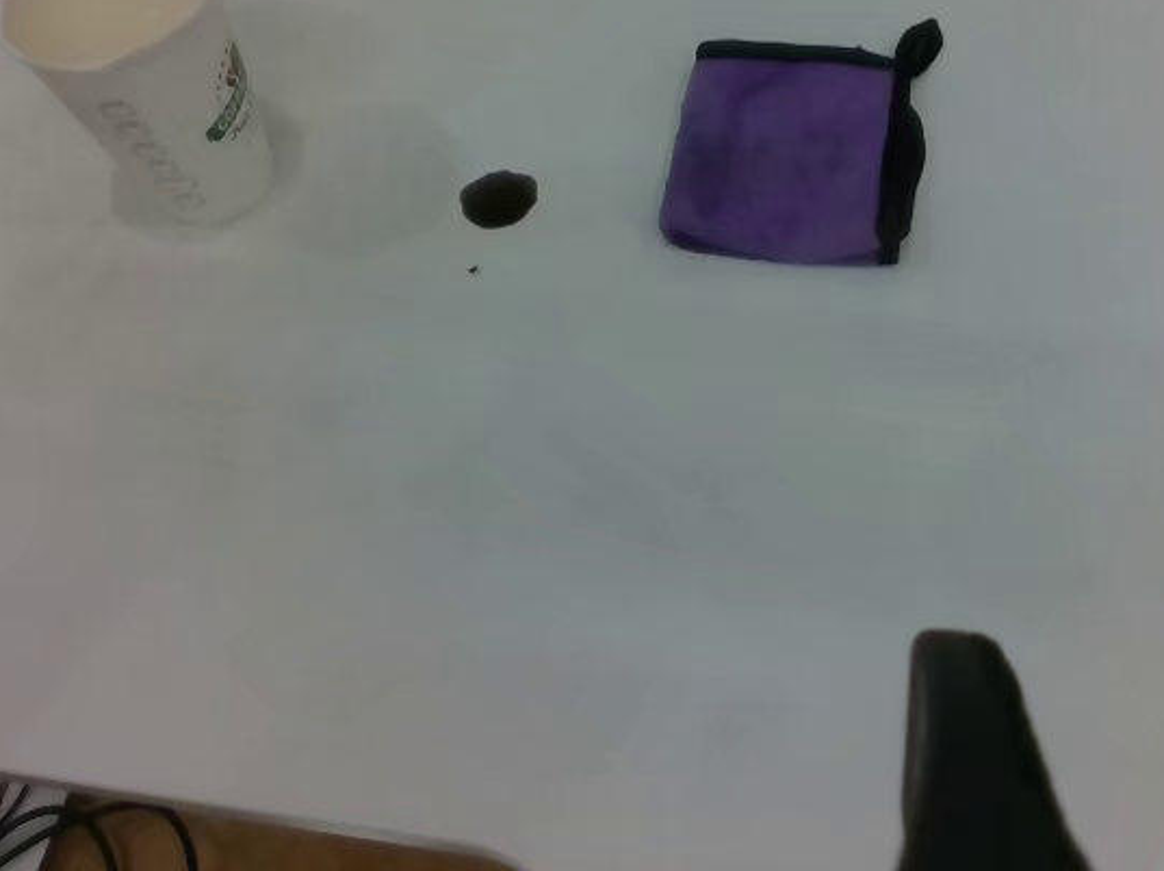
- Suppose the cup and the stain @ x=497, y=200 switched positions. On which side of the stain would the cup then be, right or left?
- right
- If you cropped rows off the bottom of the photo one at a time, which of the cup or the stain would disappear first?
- the stain
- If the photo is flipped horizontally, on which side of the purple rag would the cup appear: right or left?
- right
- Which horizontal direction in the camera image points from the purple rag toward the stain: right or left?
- left
